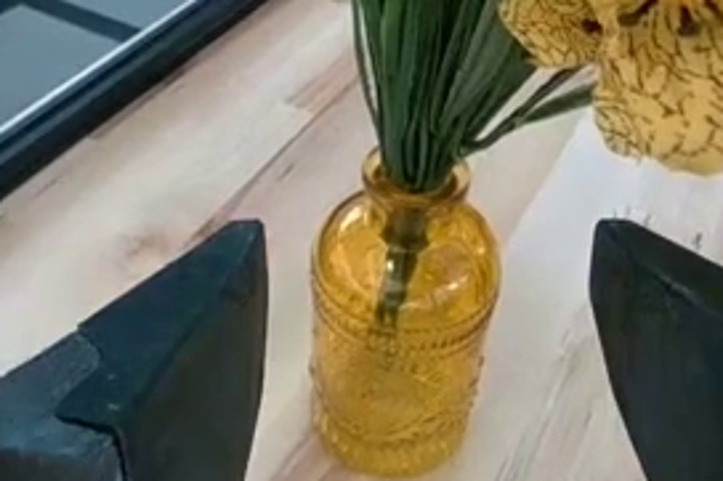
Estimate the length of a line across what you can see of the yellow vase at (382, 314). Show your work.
True size ≈ 5.9 cm
Edges: (314, 314), (490, 314)
Size in pixels = 490 − 314 = 176 px
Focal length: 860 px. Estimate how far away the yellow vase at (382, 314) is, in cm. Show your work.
Depth = focal length × true size / size in pixels = 860 × 5.9 / 176 = 28.8 cm
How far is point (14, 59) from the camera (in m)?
2.051
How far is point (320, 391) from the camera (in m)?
0.318
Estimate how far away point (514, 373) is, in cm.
35.8
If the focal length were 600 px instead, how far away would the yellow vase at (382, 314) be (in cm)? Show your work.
Depth = focal length × true size / size in pixels = 600 × 5.9 / 176 = 20.1 cm
